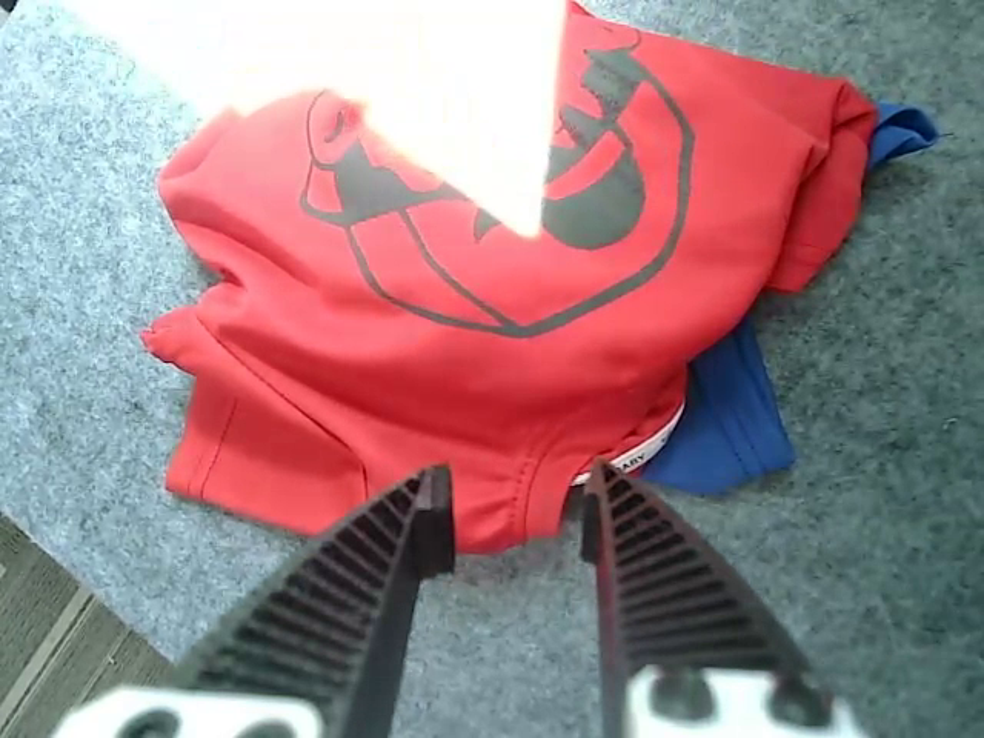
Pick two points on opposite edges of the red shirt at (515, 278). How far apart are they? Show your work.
Actual size ≈ 20.2 cm
Edge pixels: (188, 241), (747, 305)
Size in the image = √((747 - 188)² + (305 - 241)²) = 563 px
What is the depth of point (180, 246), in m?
0.301
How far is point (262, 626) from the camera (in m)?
0.089
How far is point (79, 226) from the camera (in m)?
0.310
